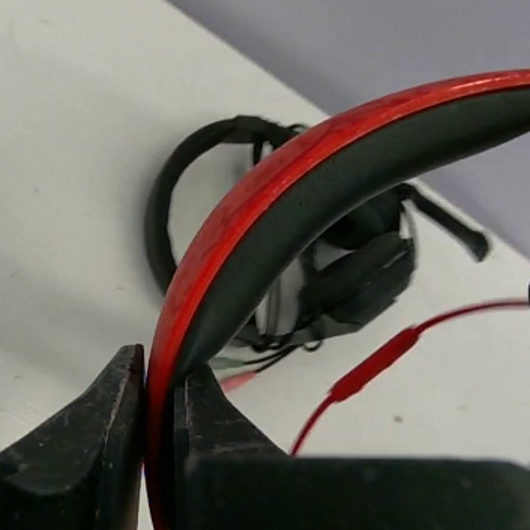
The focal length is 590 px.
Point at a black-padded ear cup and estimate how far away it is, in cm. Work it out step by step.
Position in the image: (355, 287)
Opposite edges: (320, 311), (412, 250)
Apparent size = sqrt((412 - 320)^2 + (311 - 250)^2) = 110 px
True size: about 7.3 cm
Distance = focal length * true size / apparent size = 590 * 7.3 / 110 = 39.2 cm
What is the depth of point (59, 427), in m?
0.092
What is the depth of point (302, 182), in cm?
10.9
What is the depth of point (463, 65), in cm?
43.4
